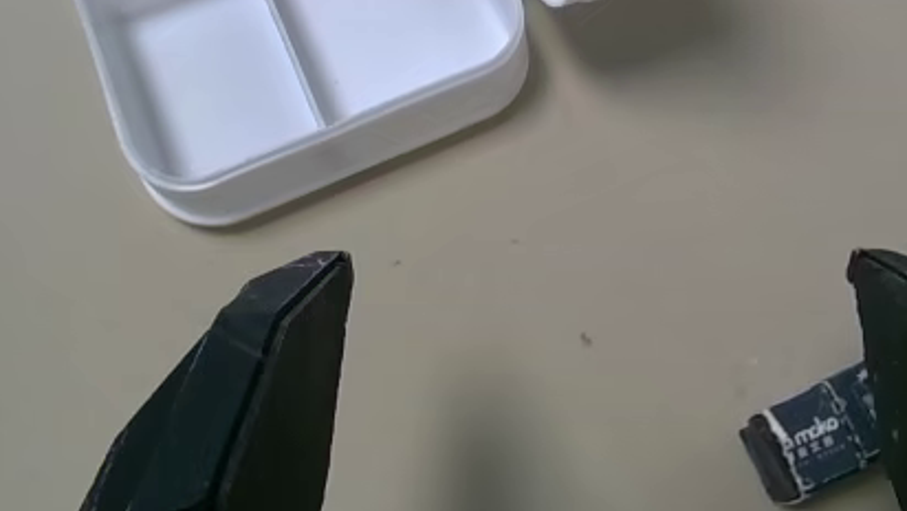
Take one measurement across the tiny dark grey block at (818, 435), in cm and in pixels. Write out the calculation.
Actual span ≈ 1.5 cm
Edge pixels: (798, 394), (841, 479)
Span in pixels = √((841 − 798)² + (479 − 394)²) = 95 px
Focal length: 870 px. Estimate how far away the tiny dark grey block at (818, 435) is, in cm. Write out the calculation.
Distance from the camera = focal length × actual span ÷ span in pixels = 870 × 1.5 ÷ 95 = 13.7 cm
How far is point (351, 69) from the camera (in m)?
0.19
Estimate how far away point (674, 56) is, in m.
0.19
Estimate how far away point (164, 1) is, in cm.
20.1
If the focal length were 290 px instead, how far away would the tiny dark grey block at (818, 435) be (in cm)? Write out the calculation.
Distance from the camera = focal length × actual span ÷ span in pixels = 290 × 1.5 ÷ 95 = 4.6 cm
